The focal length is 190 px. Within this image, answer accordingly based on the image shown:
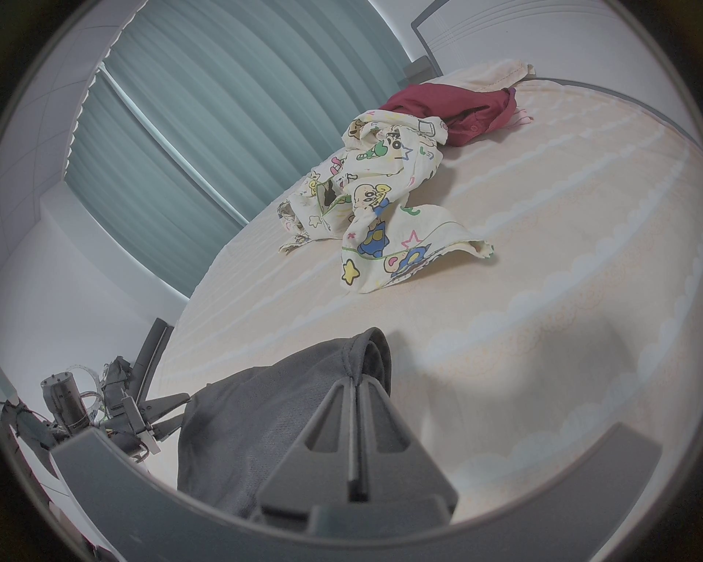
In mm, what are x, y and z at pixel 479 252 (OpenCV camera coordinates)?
(87, -20, 113)

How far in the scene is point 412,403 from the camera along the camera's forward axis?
10.1 cm

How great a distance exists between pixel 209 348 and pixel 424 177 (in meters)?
0.480

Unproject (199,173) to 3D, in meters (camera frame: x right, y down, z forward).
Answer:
(-1.235, -0.876, 1.156)

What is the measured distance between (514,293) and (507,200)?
4.14 inches

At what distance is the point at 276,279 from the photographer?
1.047ft

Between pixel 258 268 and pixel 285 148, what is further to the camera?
pixel 285 148

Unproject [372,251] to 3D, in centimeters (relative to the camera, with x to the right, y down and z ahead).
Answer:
(2.2, -3.0, 19.1)

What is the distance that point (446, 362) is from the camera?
104 millimetres

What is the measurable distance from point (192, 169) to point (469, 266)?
1.908 m

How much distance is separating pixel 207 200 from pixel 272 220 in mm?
1233

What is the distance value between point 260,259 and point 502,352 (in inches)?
19.89

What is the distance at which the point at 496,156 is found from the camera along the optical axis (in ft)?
0.613

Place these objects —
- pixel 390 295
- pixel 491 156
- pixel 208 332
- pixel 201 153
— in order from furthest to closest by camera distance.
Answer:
pixel 201 153
pixel 208 332
pixel 491 156
pixel 390 295

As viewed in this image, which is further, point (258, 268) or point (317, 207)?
point (258, 268)

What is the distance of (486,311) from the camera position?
0.106m

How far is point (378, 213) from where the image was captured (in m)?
0.170

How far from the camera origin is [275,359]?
196 millimetres

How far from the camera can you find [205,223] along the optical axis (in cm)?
147.2

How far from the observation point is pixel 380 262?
0.181 m

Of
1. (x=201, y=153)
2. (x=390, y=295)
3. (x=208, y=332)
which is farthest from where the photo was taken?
(x=201, y=153)

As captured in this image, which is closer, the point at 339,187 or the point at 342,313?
the point at 342,313

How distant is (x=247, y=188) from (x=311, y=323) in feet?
5.252
